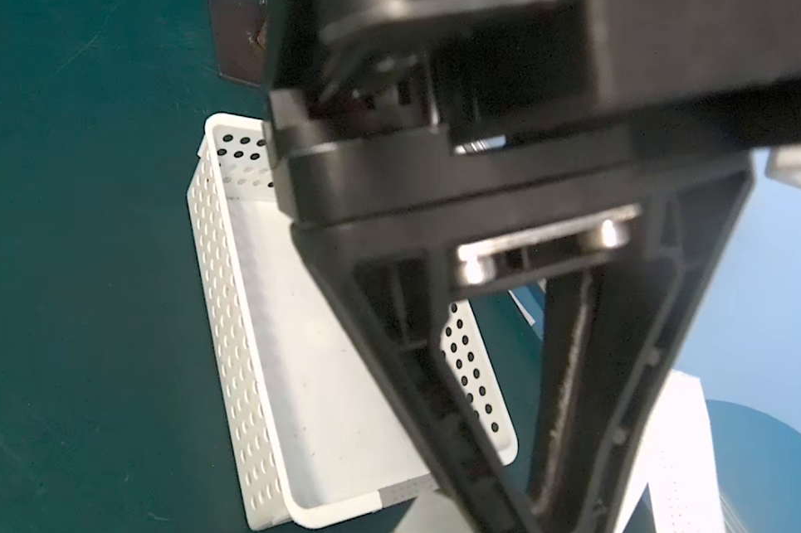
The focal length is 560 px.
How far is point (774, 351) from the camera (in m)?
0.54
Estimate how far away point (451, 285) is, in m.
0.09
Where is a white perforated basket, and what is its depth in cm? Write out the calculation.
Pixel: (324, 452)
Edge pixels: (190, 188), (348, 517)
Span in pixels = √((348 − 190)² + (517 − 188)²) = 365 px
Real span ≈ 29.1 cm
Distance = focal length × real span / span in pixels = 560 × 29.1 / 365 = 44.6 cm
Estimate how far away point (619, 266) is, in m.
0.11
